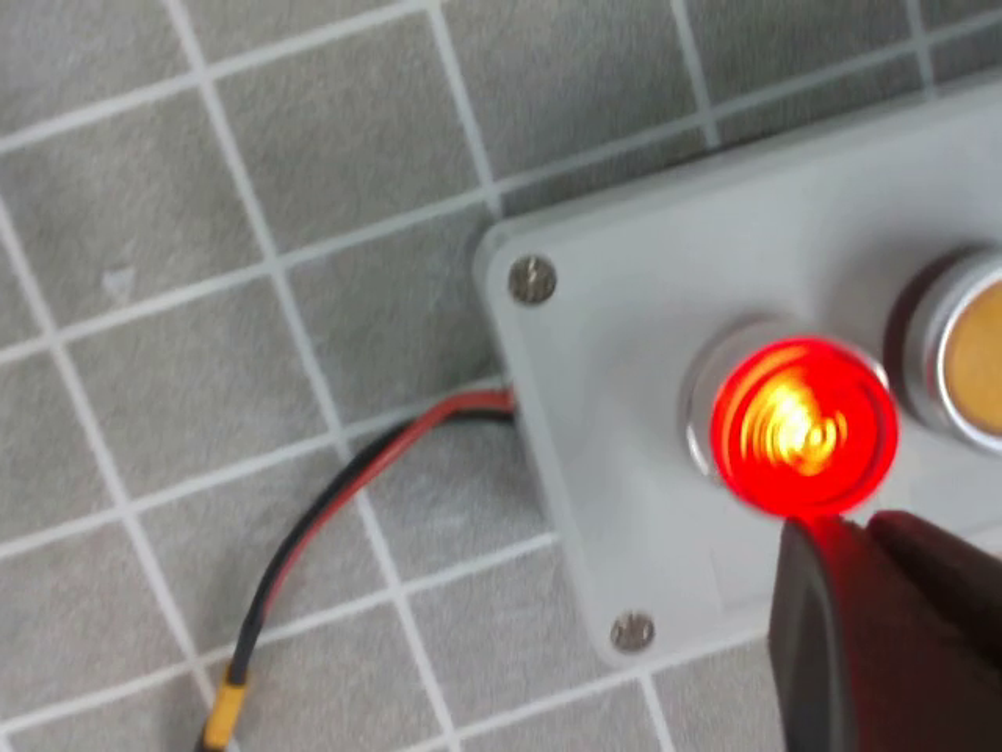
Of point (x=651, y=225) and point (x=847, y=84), point (x=651, y=225) is higher.
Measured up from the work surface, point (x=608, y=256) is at 6.5 centimetres.
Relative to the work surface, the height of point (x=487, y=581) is 0.0 centimetres.
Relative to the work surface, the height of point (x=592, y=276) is 6.5 centimetres.
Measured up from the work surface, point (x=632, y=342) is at 6.4 centimetres.
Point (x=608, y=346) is 6.4 centimetres above the work surface.
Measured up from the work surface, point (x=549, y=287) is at 6.4 centimetres.
